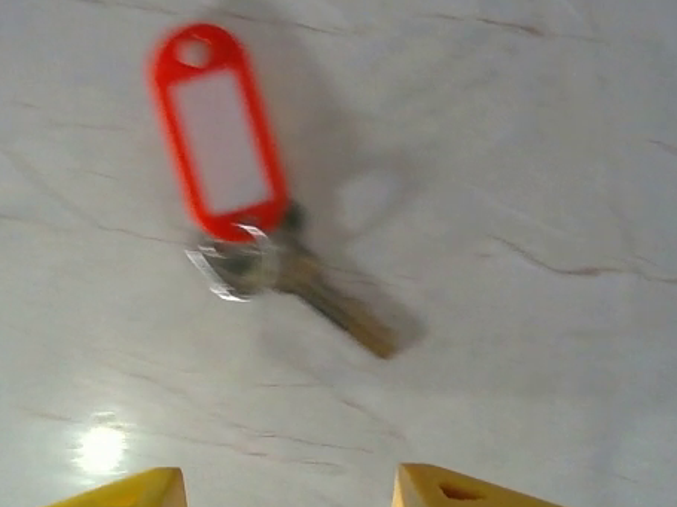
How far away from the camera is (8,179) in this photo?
0.130m

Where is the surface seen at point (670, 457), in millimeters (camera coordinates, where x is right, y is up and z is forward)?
(77, -48, 142)

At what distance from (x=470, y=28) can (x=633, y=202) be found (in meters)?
0.052

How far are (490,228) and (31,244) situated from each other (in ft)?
0.349

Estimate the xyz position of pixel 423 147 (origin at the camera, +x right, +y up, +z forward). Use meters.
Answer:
(0.018, 0.023, 0.133)

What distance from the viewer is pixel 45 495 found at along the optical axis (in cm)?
13.9

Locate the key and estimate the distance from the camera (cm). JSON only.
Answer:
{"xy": [332, 299], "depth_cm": 13.6}

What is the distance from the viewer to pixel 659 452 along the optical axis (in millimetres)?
142

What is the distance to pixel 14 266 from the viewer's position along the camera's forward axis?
5.22 inches

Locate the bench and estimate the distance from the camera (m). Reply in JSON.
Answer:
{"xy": [584, 112], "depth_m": 0.133}

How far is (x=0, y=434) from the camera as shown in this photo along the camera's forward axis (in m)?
0.137

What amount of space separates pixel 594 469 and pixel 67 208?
0.139 metres

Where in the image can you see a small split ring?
(234, 259)

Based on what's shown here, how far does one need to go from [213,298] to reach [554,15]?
0.316 feet

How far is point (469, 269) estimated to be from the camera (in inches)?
5.35

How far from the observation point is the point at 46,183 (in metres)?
0.131

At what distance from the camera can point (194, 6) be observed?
128mm
